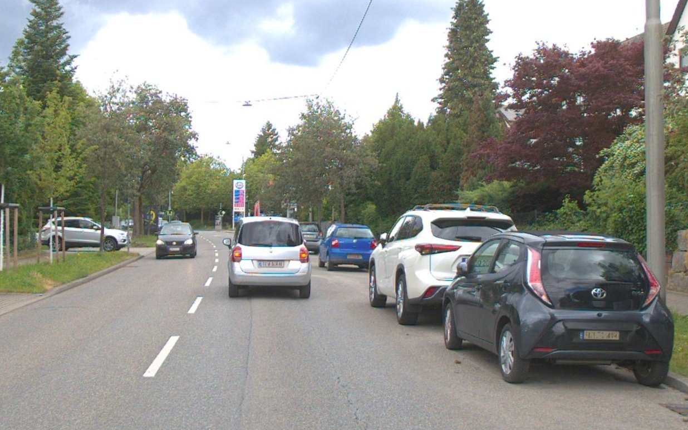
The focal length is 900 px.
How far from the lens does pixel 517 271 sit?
366 inches

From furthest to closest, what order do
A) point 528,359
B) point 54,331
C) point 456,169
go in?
point 456,169 → point 54,331 → point 528,359

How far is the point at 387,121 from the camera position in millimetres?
61181

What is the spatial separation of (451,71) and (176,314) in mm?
51097

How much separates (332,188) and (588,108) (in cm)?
2174

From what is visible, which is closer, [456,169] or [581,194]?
[581,194]

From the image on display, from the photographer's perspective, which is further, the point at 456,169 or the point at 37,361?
the point at 456,169

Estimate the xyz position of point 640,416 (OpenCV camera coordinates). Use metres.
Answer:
(2.46, 1.60, 7.63)

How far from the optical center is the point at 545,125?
90.7 ft

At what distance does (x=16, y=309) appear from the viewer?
16.4 meters

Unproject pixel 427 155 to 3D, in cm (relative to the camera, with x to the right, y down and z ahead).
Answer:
(410, -283, 4468)

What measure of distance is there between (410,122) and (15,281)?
109ft

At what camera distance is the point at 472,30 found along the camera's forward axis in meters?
63.2

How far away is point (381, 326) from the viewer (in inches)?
540

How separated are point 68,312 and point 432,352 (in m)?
7.81

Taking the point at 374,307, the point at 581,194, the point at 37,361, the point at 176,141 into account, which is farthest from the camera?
the point at 176,141

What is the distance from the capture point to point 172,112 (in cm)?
6268

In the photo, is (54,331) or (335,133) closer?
(54,331)

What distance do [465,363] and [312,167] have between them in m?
44.4

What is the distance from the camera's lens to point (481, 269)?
35.0 ft

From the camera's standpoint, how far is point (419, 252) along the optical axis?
13.4 meters

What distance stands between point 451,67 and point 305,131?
22.1 meters

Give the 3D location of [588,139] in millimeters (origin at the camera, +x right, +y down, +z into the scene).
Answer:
(7407, -2181, 27787)
